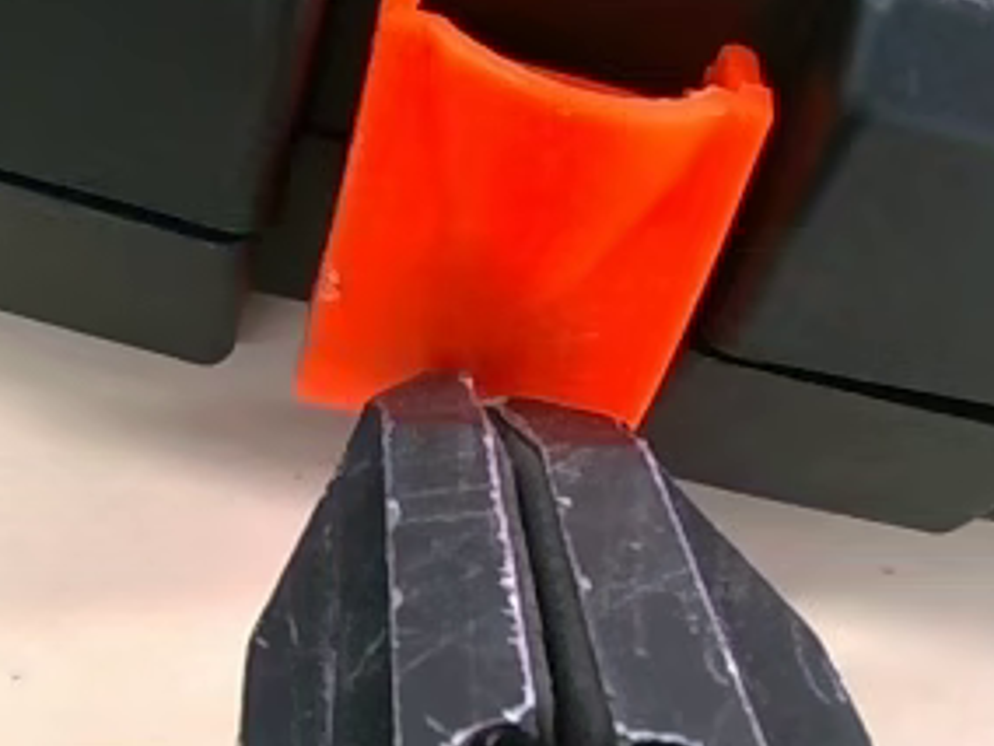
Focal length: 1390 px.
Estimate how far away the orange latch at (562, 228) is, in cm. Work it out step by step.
True size ≈ 2.5 cm
Opposite edges: (345, 178), (713, 264)
Size in pixels = √((713 − 345)² + (264 − 178)²) = 378 px
Depth = focal length × true size / size in pixels = 1390 × 2.5 / 378 = 9.2 cm
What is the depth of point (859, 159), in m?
0.087
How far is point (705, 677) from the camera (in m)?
0.064
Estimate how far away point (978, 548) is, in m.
0.137
